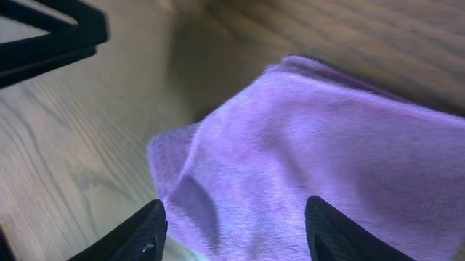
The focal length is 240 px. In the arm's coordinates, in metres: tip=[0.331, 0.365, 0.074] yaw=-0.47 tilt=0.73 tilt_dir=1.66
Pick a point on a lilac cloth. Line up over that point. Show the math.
Lilac cloth: at (314, 135)
Where the gripper would land: (281, 196)
Offset right in the picture ≈ 0.026 m
Offset up in the picture ≈ 0.042 m
Picture right, in the arm's axes = (cos(yaw), sin(yaw)) = (cos(-0.47), sin(-0.47)) = (0.892, -0.453)
Picture up, in the arm's axes = (-sin(yaw), cos(yaw)) = (0.453, 0.892)
Move = offset right × picture right + offset up × picture up = 0.026 × (0.892, -0.453) + 0.042 × (0.453, 0.892) = (0.042, 0.026) m
New position = tip + move = (0.331, 0.365) + (0.042, 0.026) = (0.373, 0.391) m
Distance to move = √(0.042² + 0.026²) = 0.049 m
Lined up before the move (within 0.02 m)? 0.049 ≥ 0.02, so no
